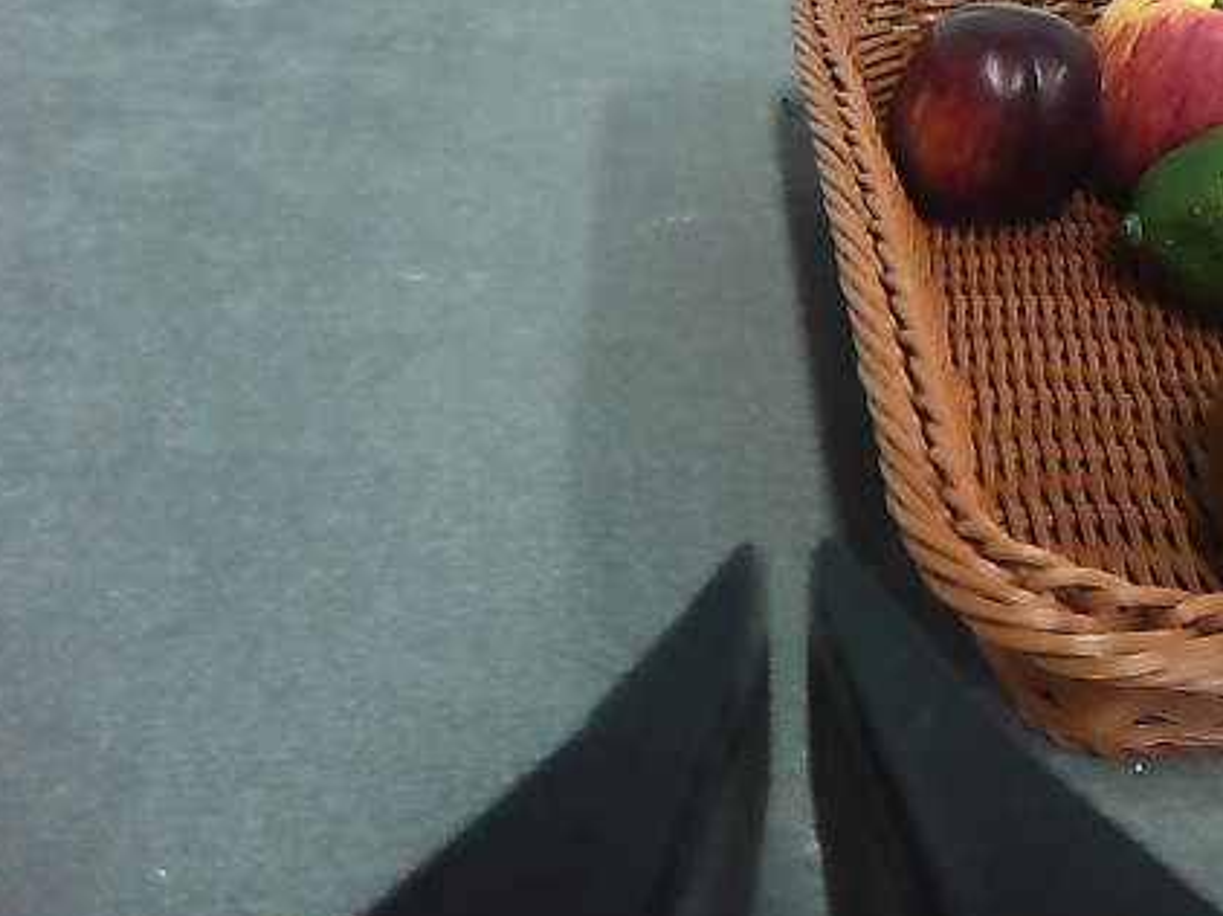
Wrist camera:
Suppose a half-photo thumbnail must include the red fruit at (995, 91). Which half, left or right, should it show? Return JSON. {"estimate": "right"}
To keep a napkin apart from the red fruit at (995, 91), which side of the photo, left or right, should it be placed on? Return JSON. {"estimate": "left"}
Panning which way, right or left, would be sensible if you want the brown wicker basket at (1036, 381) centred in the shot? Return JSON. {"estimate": "right"}
